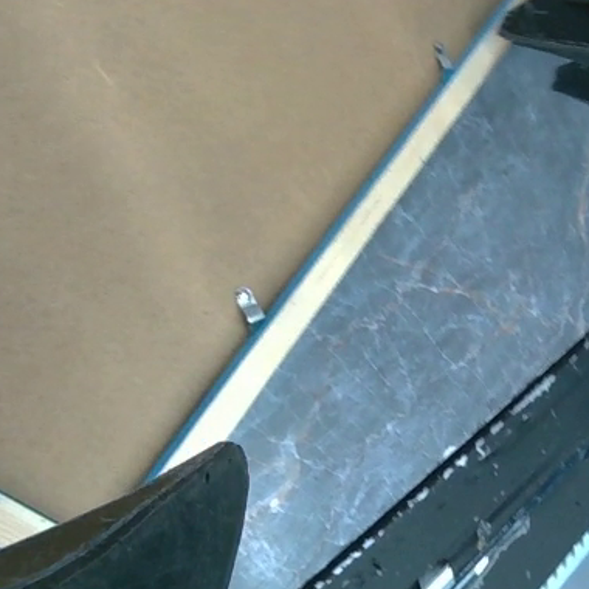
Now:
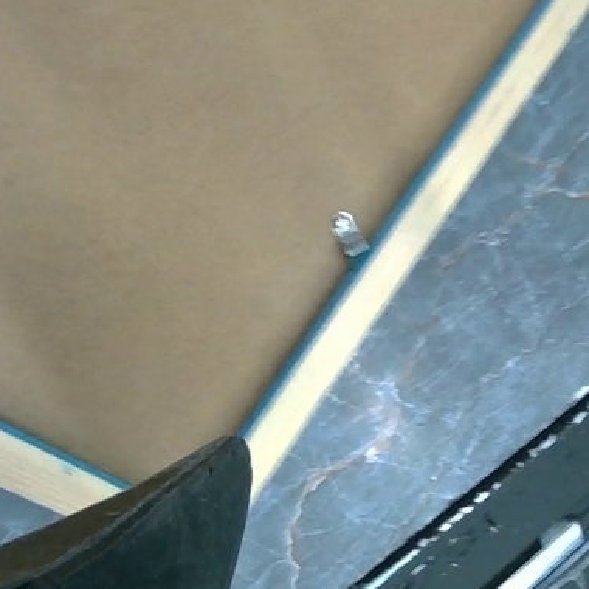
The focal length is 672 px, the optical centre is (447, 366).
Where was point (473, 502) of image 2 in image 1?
[361, 548]
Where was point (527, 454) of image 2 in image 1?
[406, 505]
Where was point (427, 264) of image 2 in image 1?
[320, 343]
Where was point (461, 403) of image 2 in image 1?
[349, 460]
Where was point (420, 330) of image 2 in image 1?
[315, 397]
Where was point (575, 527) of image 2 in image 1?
[448, 570]
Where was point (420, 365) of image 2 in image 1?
[315, 426]
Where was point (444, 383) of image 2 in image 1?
[335, 443]
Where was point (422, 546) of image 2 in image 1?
out of view
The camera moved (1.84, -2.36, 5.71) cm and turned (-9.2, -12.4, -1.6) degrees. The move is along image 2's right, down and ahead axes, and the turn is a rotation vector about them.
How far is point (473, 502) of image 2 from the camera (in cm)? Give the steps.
In image 1: (361, 548)
Lens distortion: small
With the camera's turn undone = (361, 548) rotated by (9.2, 12.4, 1.6) degrees = (504, 435)
Shift in y = 435 - 502 = -67 px
Pixels from centre = 435 - 366 = 69 px
Depth = (focal length * move down - pixels from centre * move ahead) / shift = (672 * (-2.36) - 69 * 5.71) / (-67) = (-1585.92 - 393.99) / (-67) = -1979.91 / (-67) = 29.6 cm
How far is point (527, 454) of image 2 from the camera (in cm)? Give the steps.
In image 1: (406, 505)
Lens distortion: small
With the camera's turn undone = (406, 505) rotated by (9.2, 12.4, 1.6) degrees = (550, 396)
Shift in y = 396 - 454 = -58 px
Pixels from centre = 396 - 366 = 30 px
Depth = (focal length * move down - pixels from centre * move ahead) / shift = (672 * (-2.36) - 30 * 5.71) / (-58) = (-1585.92 - 171.3) / (-58) = -1757.22 / (-58) = 30.3 cm
